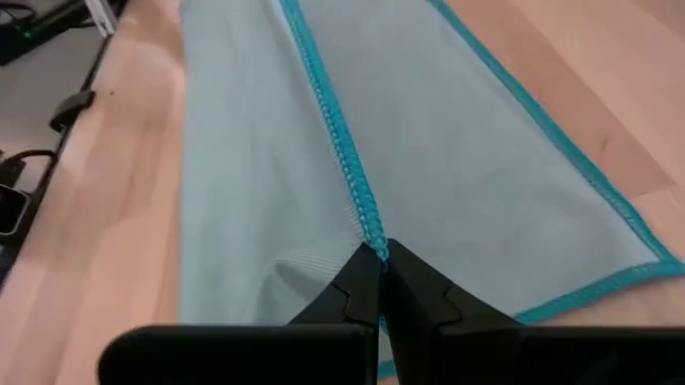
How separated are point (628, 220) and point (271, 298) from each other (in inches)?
6.27

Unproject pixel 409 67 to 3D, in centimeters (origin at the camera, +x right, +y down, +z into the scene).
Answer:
(4.1, -8.0, 21.9)

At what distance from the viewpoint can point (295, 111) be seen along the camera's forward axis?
0.233 metres

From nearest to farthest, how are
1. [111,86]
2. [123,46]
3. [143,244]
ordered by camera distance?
[143,244] < [111,86] < [123,46]

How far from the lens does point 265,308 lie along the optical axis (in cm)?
17.2

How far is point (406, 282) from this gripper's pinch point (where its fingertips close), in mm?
34

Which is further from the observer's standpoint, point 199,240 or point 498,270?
point 199,240

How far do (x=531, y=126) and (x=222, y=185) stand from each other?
0.184 meters

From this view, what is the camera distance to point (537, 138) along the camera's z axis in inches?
6.52

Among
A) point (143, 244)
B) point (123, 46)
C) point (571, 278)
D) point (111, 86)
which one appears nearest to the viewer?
point (571, 278)

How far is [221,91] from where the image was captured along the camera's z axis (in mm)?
282

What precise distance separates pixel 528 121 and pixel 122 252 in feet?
0.870

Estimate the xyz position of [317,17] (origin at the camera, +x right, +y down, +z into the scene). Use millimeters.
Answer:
(-22, -146, 285)

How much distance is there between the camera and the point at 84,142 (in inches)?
13.46

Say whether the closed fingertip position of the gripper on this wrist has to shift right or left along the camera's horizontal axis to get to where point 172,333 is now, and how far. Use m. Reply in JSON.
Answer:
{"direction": "left", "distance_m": 0.028}

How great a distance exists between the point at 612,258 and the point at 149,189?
0.285m

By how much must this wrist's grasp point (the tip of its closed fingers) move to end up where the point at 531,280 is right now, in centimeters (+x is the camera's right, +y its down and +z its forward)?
(6.3, 1.6, 2.7)

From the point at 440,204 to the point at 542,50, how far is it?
11.0 centimetres

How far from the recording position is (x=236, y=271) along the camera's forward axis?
0.623 feet

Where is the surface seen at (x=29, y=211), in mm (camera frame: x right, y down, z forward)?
(-277, 15, 301)

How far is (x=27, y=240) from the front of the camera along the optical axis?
0.291 m

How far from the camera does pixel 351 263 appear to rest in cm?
8.6

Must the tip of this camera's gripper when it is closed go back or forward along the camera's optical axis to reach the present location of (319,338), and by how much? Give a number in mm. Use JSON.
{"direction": "back", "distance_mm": 75}

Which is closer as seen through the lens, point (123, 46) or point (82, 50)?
point (123, 46)

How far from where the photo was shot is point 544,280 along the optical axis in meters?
0.134

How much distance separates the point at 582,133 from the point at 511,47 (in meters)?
0.072

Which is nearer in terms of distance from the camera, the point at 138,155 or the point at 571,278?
the point at 571,278
